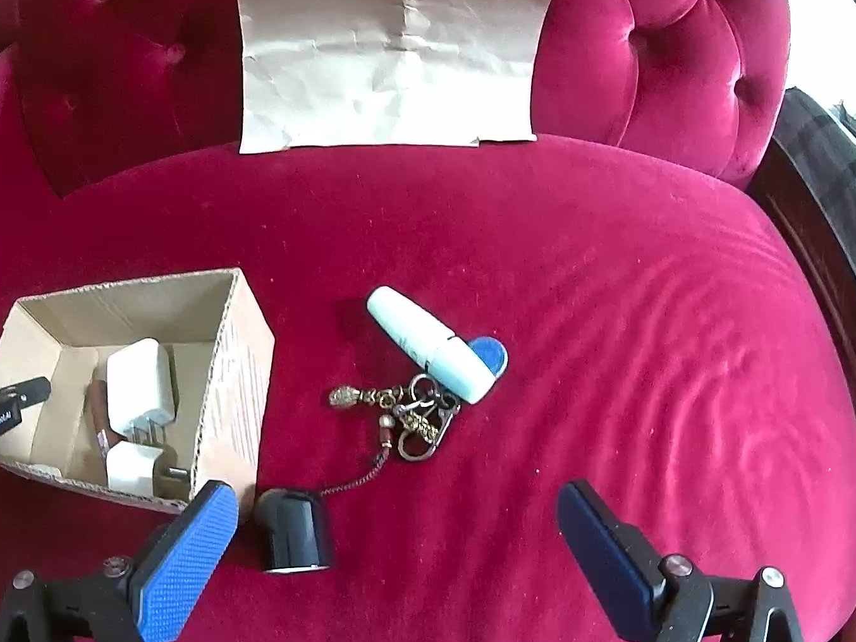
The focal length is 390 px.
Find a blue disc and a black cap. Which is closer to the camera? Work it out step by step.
Blue disc: at (489, 356), depth ~ 22.3 cm
Black cap: at (296, 533), depth ~ 15.9 cm
Compare the depths: 15.9 < 22.3
Closer to the camera: black cap
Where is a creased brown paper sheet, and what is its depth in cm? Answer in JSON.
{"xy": [394, 53], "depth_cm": 29.3}
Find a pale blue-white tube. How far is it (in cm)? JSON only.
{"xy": [432, 344], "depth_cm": 20.9}
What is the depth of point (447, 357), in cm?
20.5
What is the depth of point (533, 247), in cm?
26.6
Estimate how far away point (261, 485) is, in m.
0.196
